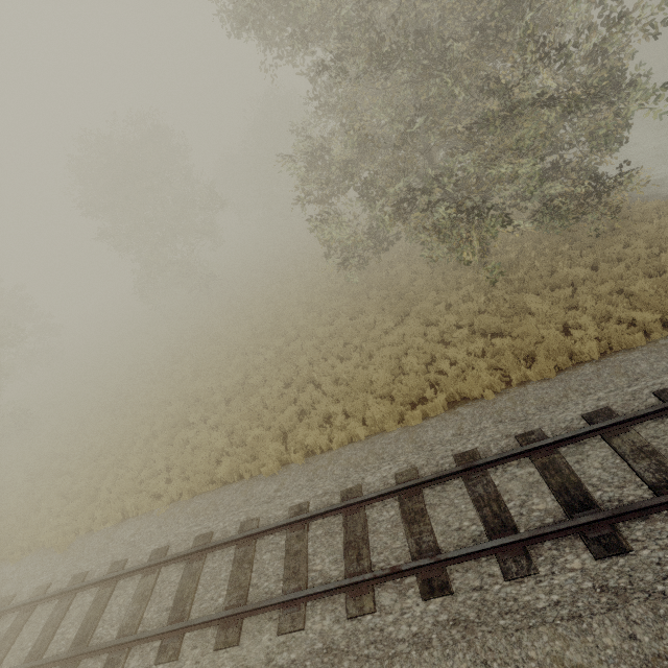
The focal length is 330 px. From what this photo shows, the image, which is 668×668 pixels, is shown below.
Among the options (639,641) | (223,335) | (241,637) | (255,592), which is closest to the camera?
(639,641)

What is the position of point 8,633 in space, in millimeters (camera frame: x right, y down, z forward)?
(-8586, 7897, 8820)

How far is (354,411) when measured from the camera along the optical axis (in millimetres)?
10805

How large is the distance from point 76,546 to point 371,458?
10192 mm

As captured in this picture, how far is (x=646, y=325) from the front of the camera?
28.7 feet

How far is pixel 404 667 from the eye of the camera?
17.1ft

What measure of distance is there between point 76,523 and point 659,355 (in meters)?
18.7

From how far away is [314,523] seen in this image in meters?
7.70

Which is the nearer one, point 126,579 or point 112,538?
point 126,579

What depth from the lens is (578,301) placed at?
34.9 feet

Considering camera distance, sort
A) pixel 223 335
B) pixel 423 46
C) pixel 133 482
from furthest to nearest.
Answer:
pixel 223 335 > pixel 133 482 > pixel 423 46

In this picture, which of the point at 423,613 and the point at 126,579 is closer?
the point at 423,613

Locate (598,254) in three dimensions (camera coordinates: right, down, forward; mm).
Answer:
(9277, -2800, 11711)

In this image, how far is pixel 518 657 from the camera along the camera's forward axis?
4.80m

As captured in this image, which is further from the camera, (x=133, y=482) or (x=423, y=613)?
(x=133, y=482)

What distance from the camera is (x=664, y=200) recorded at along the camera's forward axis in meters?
13.6

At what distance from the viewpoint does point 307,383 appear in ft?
45.1

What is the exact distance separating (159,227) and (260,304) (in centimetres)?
1205

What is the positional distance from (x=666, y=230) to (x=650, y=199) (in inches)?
164

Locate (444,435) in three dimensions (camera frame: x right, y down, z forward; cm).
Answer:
(274, 253, 831)

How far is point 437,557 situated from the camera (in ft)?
19.3
